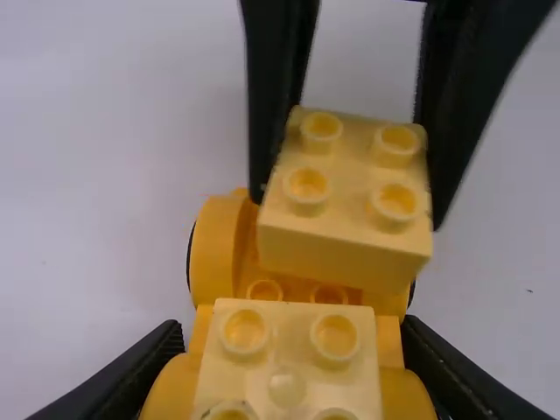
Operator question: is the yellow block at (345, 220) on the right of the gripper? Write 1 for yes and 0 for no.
1
